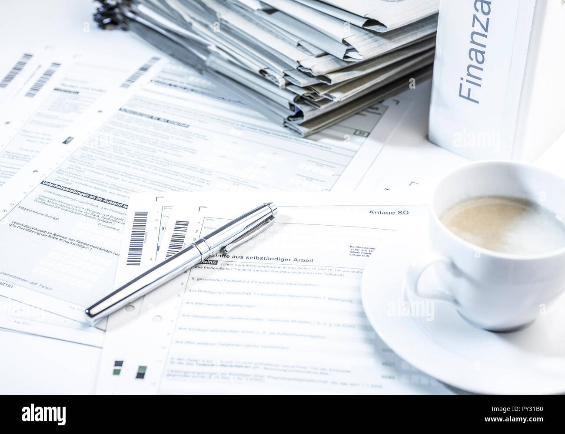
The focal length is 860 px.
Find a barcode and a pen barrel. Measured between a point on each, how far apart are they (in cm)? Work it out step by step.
Barcode: pixel (137, 238), depth ≈ 52.2 cm
Pen barrel: pixel (184, 259), depth ≈ 49.5 cm
Difference in the image plane ≈ 3.4 cm
Depth difference = 52.2 - 49.5 = 2.7 cm
Total distance = √(difference in the image plane² + depth difference²) = √(3.4² + 2.7²) = 4.3 cm
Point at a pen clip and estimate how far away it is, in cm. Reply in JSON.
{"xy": [250, 234], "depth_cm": 51.5}
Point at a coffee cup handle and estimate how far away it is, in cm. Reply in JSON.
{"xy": [420, 271], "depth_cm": 42.7}
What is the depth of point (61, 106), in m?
0.657
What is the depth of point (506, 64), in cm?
52.1
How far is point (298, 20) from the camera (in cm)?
60.4
